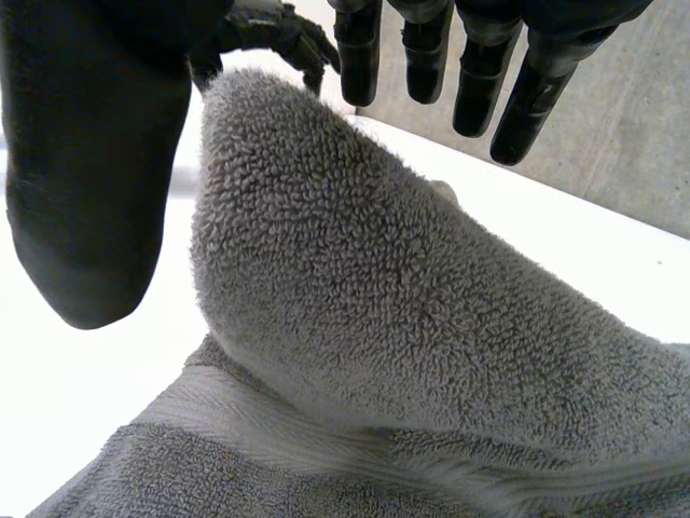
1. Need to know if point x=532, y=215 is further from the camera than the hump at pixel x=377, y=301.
yes
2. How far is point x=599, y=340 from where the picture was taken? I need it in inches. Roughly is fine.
4 in
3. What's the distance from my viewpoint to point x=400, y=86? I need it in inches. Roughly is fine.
36 in
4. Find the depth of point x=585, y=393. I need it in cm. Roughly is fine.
11 cm
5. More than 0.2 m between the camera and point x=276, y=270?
no
